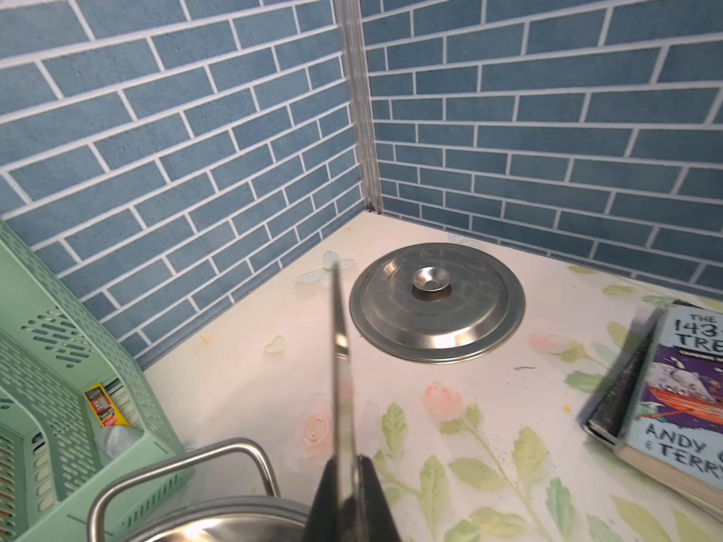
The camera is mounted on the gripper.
the surface at (517, 167) depth from viewpoint: 533mm
additional distance the surface at (367, 254) beyond the surface at (467, 507): 331mm
the surface at (550, 154) camera range: 493mm
